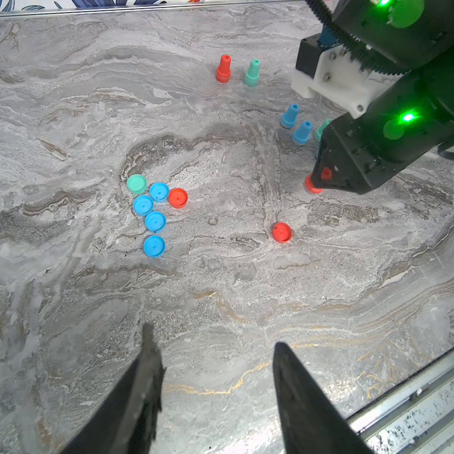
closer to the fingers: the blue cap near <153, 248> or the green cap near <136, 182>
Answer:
the blue cap
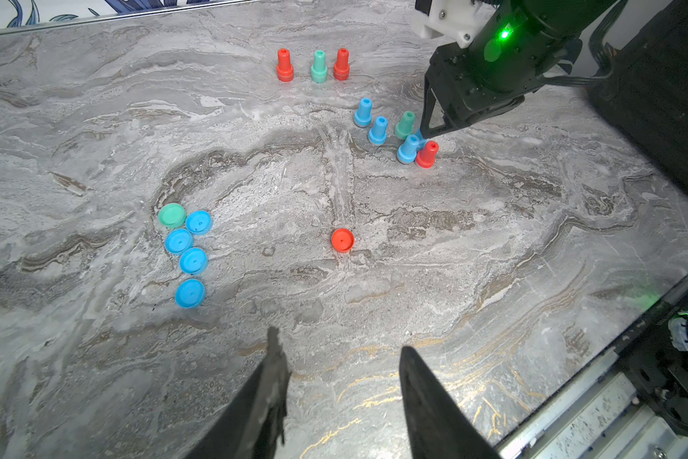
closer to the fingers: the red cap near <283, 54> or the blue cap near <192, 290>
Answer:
the blue cap
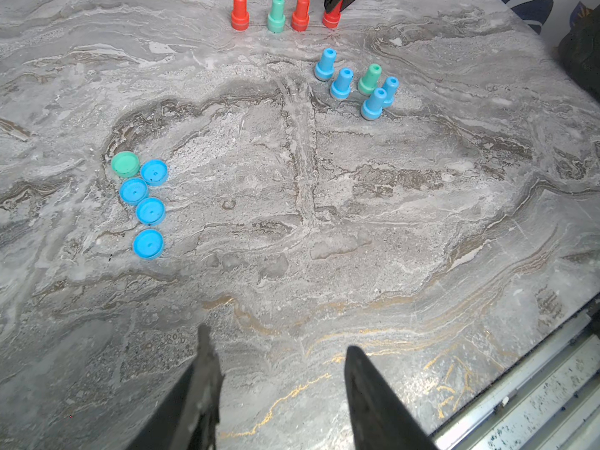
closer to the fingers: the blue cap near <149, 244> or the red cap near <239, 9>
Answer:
the blue cap
